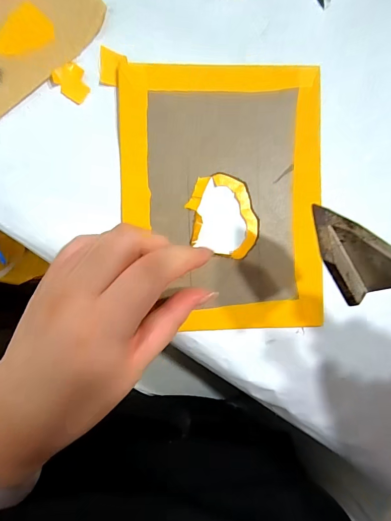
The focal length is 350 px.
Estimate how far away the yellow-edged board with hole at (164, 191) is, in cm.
25.7
